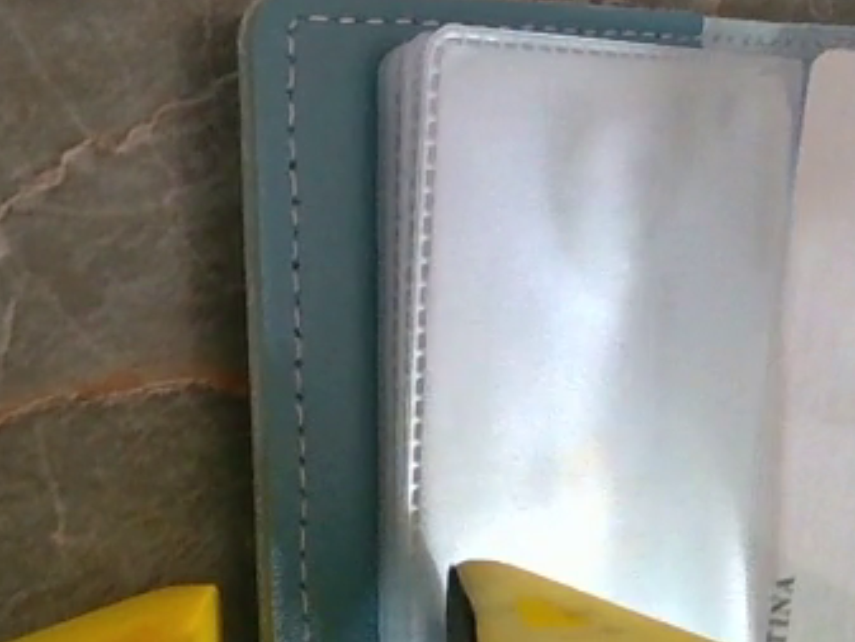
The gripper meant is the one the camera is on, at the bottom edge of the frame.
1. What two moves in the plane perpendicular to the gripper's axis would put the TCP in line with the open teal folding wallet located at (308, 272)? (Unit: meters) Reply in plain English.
Move the gripper 0.004 m to the left and 0.030 m up.
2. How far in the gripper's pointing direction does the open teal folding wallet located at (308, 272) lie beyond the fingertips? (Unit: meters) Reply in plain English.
Approximately 0.012 m.
